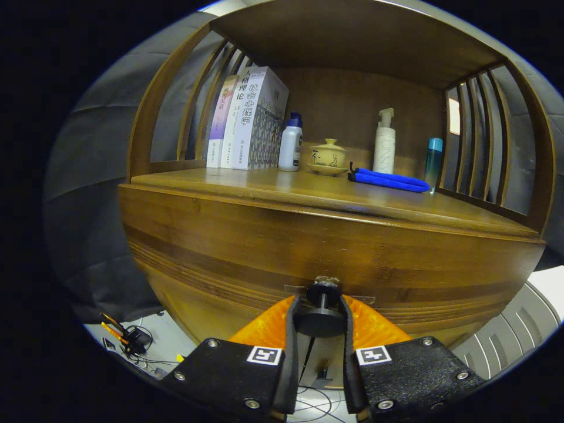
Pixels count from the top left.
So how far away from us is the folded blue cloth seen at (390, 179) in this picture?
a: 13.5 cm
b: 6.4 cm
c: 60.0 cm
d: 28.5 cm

d

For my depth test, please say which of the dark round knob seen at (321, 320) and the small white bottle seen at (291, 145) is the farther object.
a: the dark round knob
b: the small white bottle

b

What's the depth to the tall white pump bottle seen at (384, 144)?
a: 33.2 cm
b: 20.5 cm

a

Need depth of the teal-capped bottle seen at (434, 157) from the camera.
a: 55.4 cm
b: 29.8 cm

b

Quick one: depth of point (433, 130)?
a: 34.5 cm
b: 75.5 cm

a

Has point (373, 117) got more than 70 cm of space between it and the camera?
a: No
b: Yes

a

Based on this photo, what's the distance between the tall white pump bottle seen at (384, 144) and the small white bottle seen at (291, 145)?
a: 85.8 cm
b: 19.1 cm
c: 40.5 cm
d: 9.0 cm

b

